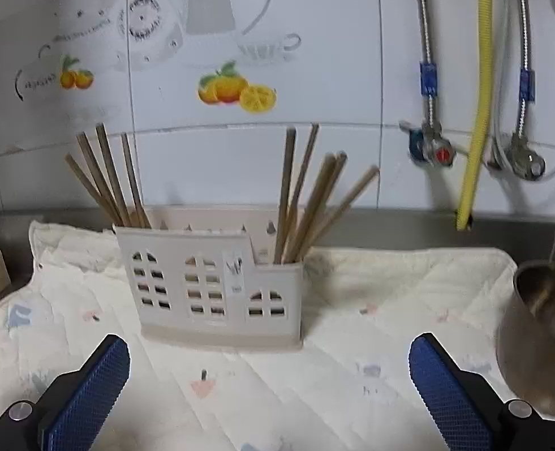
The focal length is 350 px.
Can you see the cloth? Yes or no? Yes.
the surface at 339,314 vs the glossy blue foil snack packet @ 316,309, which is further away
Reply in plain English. The camera can't see the glossy blue foil snack packet from here.
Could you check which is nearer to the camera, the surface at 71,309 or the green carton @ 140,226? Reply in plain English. I'd need a view that shows the green carton, and this one doesn't.
